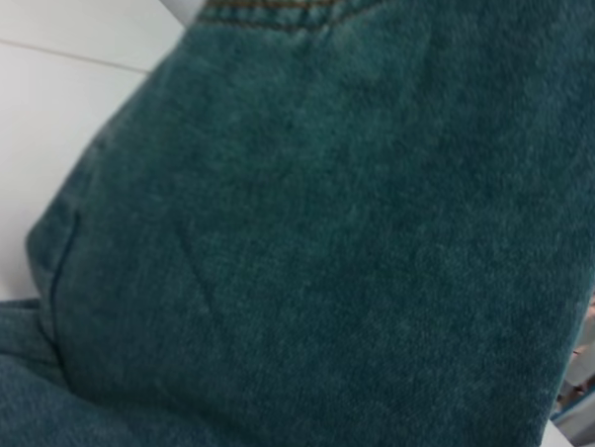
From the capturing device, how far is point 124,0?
0.641 m

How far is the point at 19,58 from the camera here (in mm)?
394

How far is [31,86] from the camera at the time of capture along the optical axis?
0.379 metres

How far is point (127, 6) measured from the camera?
2.082ft

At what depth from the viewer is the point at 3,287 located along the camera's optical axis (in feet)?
0.799

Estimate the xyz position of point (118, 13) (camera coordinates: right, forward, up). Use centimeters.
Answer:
(-17.5, 59.5, 20.6)

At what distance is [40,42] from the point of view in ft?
1.420

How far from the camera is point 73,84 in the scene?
421 mm

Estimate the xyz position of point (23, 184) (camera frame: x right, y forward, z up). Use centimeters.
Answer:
(-13.7, 30.4, 2.0)

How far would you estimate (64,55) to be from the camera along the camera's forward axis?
1.456 ft

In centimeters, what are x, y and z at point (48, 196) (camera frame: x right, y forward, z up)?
(-12.7, 31.1, 1.4)

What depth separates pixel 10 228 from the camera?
27.2cm
